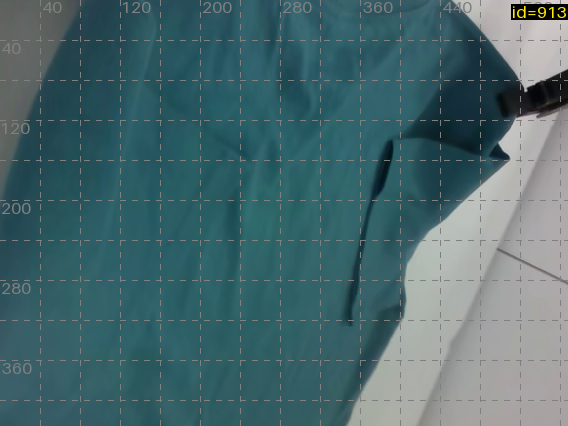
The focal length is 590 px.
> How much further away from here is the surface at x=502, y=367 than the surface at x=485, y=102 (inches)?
15.4 in
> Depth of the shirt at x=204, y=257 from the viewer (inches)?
14.2 in
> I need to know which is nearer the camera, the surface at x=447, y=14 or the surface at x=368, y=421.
the surface at x=447, y=14
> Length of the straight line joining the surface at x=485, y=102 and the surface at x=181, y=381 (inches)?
13.8 in
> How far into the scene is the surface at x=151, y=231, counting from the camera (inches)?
12.8 in
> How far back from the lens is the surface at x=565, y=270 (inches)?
34.0 in
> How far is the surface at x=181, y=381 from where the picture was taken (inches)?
15.3 in
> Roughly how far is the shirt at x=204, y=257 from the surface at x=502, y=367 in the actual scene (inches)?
28.0 in
